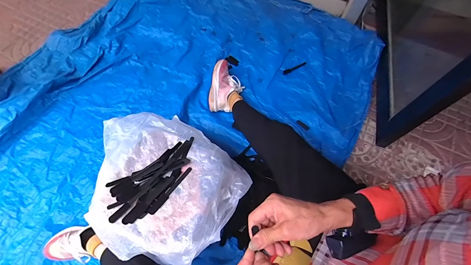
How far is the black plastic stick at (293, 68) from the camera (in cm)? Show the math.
Opposite edges: (282, 73), (306, 63)
Physical size ~ 12.1 cm
Size in the image = sqrt((306 - 282)**2 + (73 - 63)**2) = 26 px
Focal length ~ 230 px
Depth = focal length * physical size / size in the image = 230 * 12.1 / 26 = 107.0 cm
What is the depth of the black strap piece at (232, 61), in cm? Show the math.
Opposite edges: (226, 57), (238, 65)
Physical size ~ 6.9 cm
Size in the image = sqrt((238 - 226)**2 + (65 - 57)**2) = 14 px
Depth = focal length * physical size / size in the image = 230 * 6.9 / 14 = 113.4 cm
